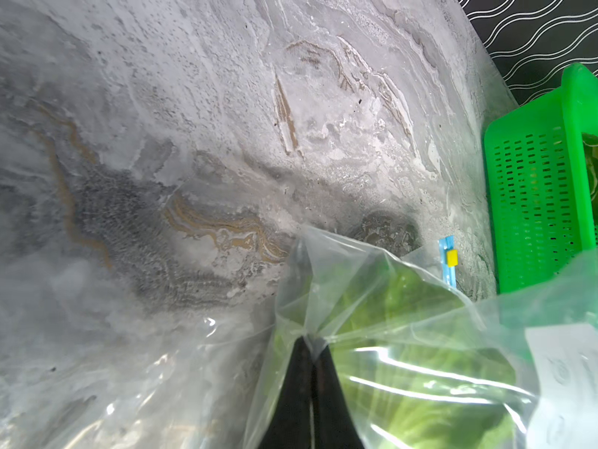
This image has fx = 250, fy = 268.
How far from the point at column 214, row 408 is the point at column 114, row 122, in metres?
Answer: Approximately 0.148 m.
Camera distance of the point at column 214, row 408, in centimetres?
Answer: Roughly 14.6 cm.
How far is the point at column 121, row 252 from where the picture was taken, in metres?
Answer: The camera is 0.126 m from the point at column 121, row 252.
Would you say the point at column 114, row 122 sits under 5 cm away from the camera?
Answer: no
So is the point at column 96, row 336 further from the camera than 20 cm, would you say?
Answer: no
